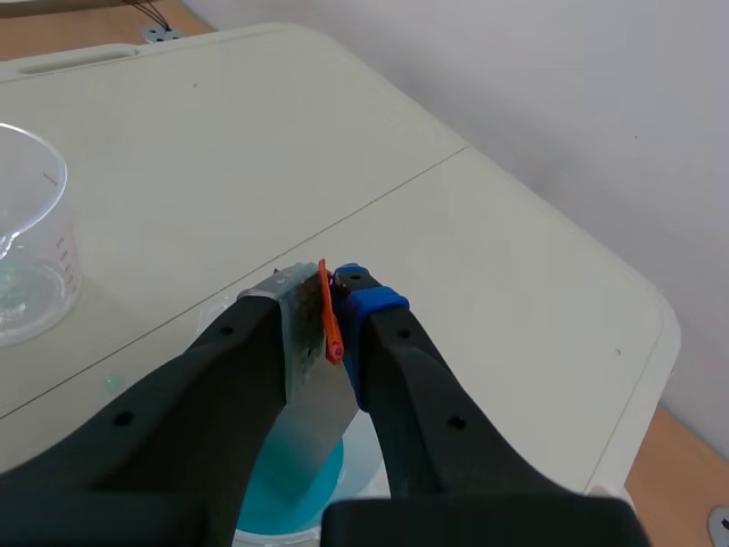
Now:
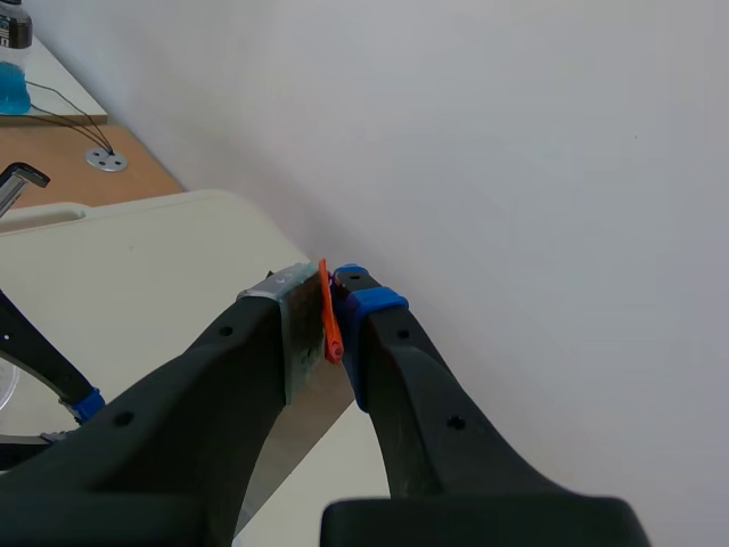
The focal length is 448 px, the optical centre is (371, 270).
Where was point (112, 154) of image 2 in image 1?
[168, 30]
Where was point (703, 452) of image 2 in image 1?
out of view
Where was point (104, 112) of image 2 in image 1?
out of view
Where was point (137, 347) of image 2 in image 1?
[214, 186]
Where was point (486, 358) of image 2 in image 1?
[632, 201]
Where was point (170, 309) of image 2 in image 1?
[247, 147]
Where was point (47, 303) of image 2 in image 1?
[107, 143]
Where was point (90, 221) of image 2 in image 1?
[144, 57]
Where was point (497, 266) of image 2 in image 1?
[653, 70]
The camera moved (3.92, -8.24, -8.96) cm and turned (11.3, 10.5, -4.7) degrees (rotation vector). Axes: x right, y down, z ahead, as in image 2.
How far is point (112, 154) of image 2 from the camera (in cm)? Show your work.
Same point in image 1: (168, 30)
Lens distortion: small
Without the rotation = (168, 30) rotated by (-11.3, -10.5, 4.7) degrees = (101, 98)
Disparity in y = 98 - 154 = -56 px
Pixels from centre = 98 - 270 = -172 px
Depth = (focal length × move down - pixels from centre × move ahead) / disparity = (448 × (-8.24) - (-172) × (-8.96)) / (-56) = (-3691.52 - 1541.12) / (-56) = -5232.64 / (-56) = 93.4 cm
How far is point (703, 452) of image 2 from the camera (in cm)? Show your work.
Same point in image 1: out of view, so can't triangulate
Depth ≈ 55.4 cm
